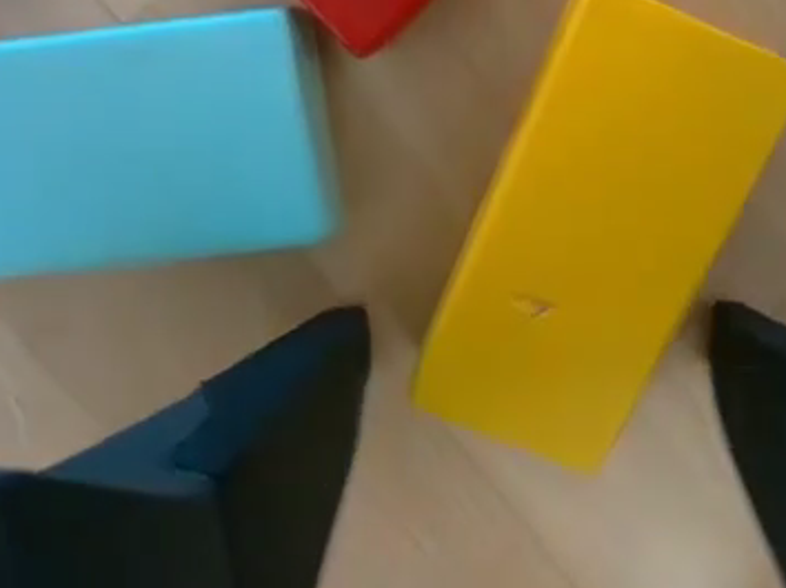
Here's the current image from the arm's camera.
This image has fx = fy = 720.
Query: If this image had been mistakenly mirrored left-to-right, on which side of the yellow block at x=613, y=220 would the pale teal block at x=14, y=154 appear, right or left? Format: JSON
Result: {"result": "right"}
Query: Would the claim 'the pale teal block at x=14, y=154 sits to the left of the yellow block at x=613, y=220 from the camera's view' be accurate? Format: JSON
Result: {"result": "yes"}
